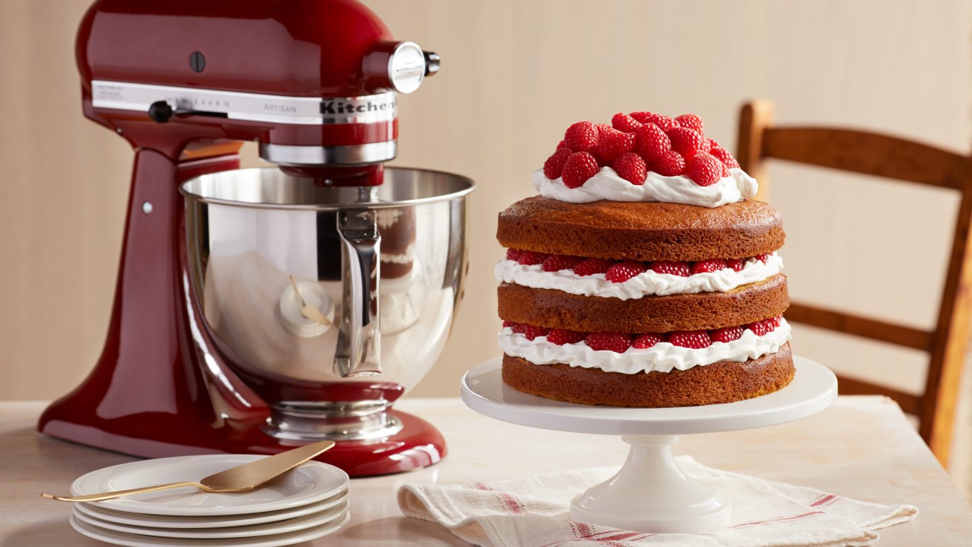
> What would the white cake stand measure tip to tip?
0.25 m
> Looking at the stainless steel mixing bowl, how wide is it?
0.22 m
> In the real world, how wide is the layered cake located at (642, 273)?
0.21 m
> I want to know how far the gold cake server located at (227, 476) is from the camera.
1.24 m
